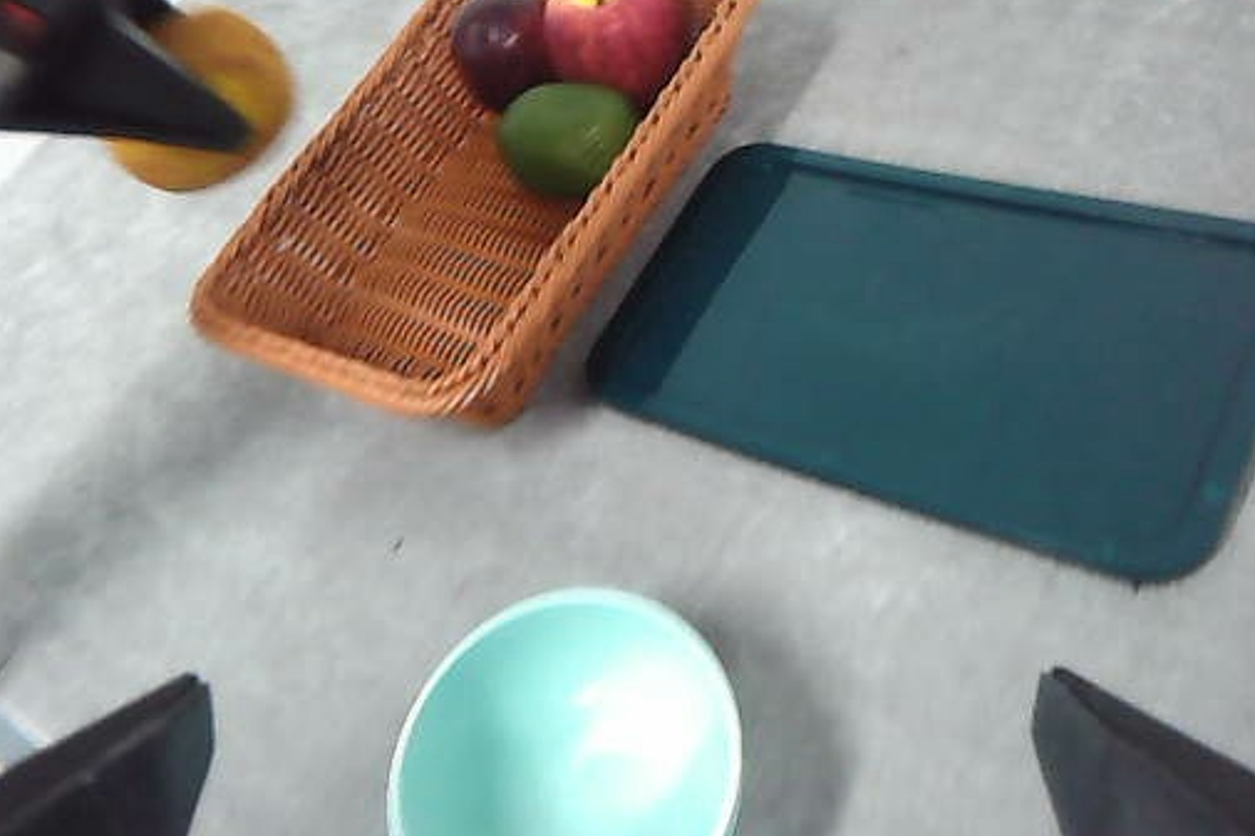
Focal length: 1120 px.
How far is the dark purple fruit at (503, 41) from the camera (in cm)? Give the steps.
Real size ≈ 5.3 cm
Endpoints: (462, 71), (545, 11)
Size in the image = √((545 - 462)² + (71 - 11)²) = 102 px
Depth = focal length · real size / size in the image = 1120 · 5.3 / 102 = 58.2 cm
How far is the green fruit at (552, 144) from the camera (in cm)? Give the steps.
Real size ≈ 5.7 cm
Endpoints: (524, 184), (594, 85)
Size in the image = √((594 - 524)² + (184 - 85)²) = 121 px
Depth = focal length · real size / size in the image = 1120 · 5.7 / 121 = 52.8 cm
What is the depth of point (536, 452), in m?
0.503
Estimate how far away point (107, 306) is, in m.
0.667
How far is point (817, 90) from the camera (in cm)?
57.0
